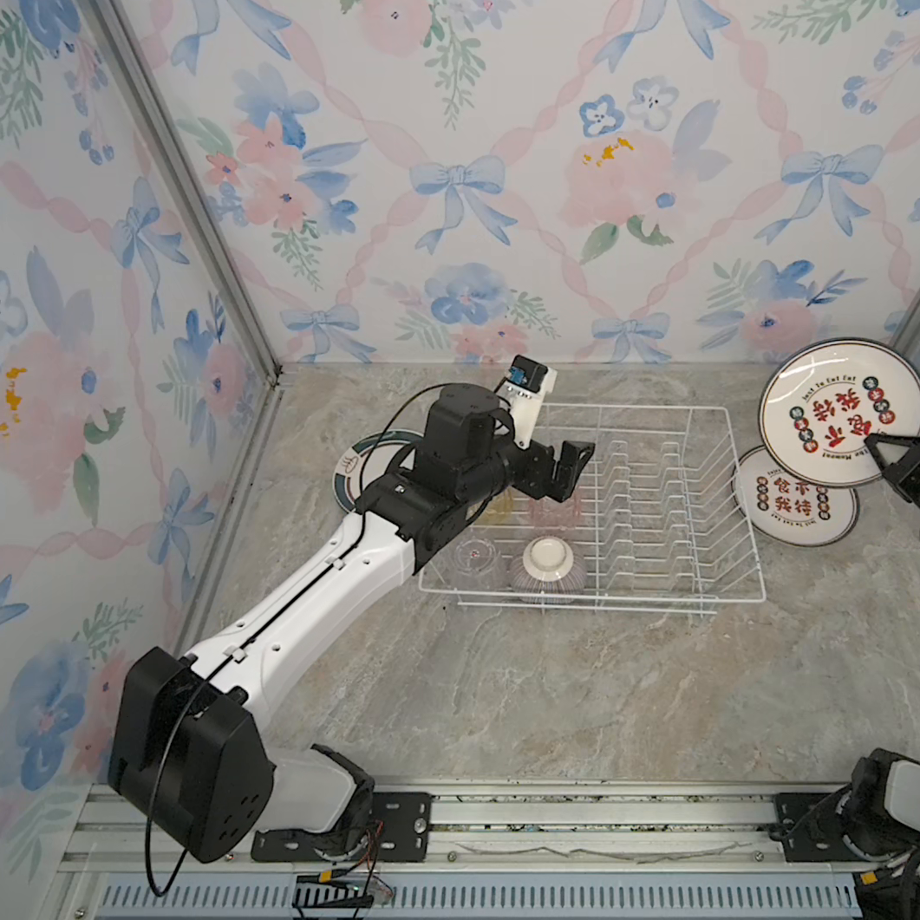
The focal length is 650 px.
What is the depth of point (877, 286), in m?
1.128
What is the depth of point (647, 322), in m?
1.191
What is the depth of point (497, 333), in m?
1.213
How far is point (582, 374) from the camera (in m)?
1.221
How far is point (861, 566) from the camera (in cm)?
97.1
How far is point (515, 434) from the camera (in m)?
0.697
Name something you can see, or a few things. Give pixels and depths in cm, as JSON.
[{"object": "clear glass cup", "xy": [474, 555], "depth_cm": 86.1}, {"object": "striped ceramic bowl", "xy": [548, 559], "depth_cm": 89.3}, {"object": "white wire dish rack", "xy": [655, 515], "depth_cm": 102.5}]
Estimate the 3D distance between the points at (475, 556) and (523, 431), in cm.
25.4
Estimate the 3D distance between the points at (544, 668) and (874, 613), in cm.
47.9
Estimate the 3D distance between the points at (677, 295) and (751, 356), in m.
0.240
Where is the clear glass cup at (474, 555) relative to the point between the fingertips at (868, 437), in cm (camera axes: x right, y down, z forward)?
-49.6, 15.7, 5.5
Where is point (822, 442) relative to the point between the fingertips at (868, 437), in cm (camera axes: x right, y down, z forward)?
-4.5, 0.7, 2.9
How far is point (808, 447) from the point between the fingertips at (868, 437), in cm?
7.1
